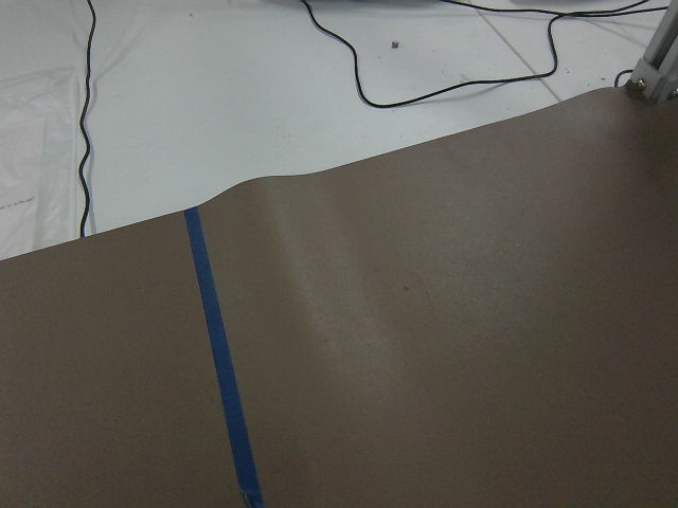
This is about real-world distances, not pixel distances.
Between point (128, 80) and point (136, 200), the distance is 20 centimetres.
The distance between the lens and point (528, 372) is 28 centimetres.
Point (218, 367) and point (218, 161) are 30 centimetres apart.
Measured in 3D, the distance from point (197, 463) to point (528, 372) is 19 centimetres.
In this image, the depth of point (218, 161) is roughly 53 centimetres.
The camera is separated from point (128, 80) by 62 centimetres.
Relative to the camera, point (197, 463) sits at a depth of 26 centimetres.
